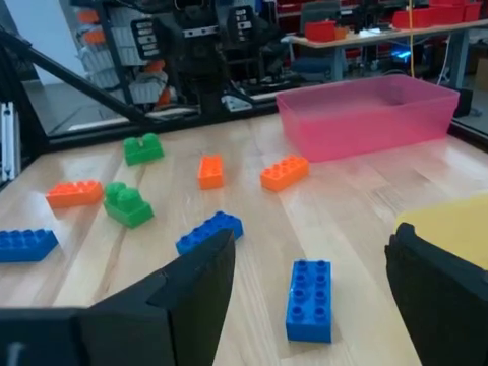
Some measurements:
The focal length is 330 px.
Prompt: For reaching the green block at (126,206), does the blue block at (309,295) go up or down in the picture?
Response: up

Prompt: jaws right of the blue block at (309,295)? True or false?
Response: false

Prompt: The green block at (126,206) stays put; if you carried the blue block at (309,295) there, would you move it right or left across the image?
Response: left

